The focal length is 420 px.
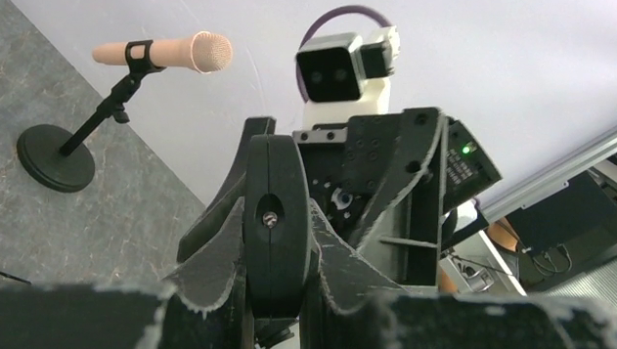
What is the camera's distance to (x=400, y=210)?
22.2 centimetres

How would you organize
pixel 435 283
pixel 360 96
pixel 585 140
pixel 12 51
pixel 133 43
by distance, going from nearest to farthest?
pixel 435 283
pixel 360 96
pixel 133 43
pixel 12 51
pixel 585 140

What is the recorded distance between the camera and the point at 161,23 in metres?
0.778

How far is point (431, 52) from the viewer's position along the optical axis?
0.792 meters

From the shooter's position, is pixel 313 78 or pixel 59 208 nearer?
pixel 313 78

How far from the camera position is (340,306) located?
0.204 ft

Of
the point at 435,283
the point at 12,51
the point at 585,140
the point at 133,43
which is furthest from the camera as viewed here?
the point at 585,140

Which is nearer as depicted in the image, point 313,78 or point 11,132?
point 313,78

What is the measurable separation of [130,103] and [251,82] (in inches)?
9.99

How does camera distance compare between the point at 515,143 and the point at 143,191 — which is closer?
the point at 143,191

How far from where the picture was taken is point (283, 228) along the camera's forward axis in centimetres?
8.5

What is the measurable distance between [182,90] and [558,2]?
0.714 metres

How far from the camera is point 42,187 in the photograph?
21.99 inches

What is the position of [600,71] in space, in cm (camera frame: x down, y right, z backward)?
(-19.2, 54.2, -79.9)

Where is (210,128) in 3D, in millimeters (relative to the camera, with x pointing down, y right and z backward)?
(-95, -202, -856)

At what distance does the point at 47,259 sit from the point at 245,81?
1.543ft

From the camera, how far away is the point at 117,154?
2.416ft

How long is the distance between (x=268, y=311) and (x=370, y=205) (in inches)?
4.77

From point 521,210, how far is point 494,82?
0.380m

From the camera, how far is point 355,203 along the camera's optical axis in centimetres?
25.5

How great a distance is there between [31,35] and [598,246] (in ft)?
16.663

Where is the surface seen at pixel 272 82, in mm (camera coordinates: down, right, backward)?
(-182, -72, -820)

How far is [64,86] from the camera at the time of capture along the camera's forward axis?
0.713m
